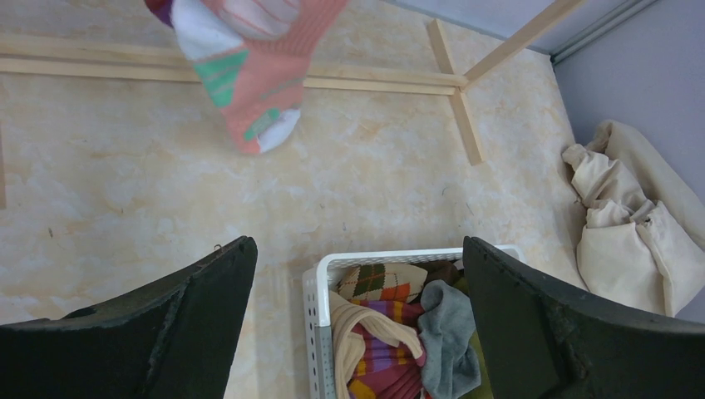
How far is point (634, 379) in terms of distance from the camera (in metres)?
0.057

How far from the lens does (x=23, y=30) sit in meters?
0.346

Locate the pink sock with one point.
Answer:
(250, 58)

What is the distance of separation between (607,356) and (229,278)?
0.105 meters

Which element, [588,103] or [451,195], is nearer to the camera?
[451,195]

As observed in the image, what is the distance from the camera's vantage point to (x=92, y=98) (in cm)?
35.8

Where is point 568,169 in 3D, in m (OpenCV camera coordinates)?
(0.436, -0.063, 0.740)

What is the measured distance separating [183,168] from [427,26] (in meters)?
0.499

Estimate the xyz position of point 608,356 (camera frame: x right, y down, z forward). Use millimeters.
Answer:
(44, 27, 62)

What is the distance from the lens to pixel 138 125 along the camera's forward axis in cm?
37.2

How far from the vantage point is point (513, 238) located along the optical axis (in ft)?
1.966

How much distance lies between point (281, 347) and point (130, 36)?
0.378 metres

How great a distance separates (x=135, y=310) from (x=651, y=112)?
37.25 inches

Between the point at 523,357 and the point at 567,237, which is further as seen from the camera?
the point at 567,237

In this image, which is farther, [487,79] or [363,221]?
[487,79]

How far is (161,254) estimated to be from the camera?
1.145ft

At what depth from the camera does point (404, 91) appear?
56.3 cm

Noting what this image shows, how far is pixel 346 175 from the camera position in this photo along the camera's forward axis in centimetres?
47.6
